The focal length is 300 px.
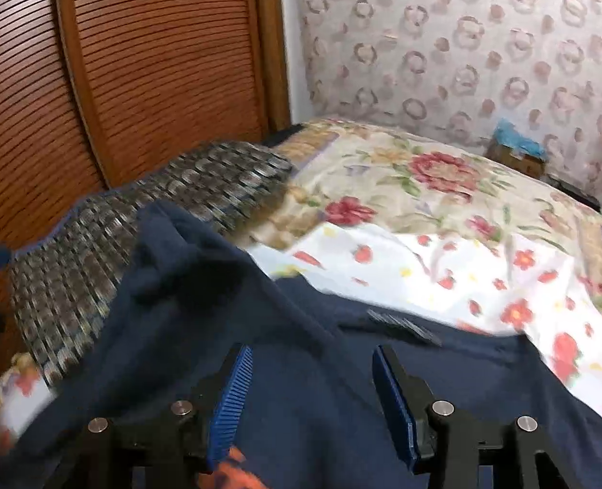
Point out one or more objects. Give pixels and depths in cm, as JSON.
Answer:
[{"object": "white flowered cloth", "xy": [506, 284], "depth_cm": 50.3}, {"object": "patterned cloth", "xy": [121, 246], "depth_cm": 25.2}, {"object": "bed", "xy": [435, 173], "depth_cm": 94.6}, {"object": "navy t-shirt", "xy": [294, 332], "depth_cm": 20.7}]

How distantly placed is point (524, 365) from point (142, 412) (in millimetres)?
303

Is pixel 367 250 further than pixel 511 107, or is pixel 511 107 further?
pixel 511 107

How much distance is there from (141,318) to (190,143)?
77.7cm

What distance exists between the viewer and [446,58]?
1.30 m

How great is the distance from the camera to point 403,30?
4.312ft

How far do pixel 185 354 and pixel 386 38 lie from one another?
1.86 metres

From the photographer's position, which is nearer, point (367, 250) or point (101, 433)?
point (101, 433)

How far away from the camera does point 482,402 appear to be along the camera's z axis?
0.17 metres

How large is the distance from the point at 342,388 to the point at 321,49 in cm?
200.2

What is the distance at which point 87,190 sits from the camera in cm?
59.8

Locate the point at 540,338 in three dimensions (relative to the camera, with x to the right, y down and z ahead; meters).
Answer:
(0.414, 0.149, 0.374)

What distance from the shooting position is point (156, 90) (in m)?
0.67

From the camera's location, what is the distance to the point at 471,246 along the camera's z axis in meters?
0.65

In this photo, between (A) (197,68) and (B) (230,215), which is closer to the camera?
(B) (230,215)

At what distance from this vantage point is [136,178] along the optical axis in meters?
0.70

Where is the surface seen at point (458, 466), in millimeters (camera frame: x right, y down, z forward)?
(35, 48, 45)

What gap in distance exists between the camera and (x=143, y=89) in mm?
632
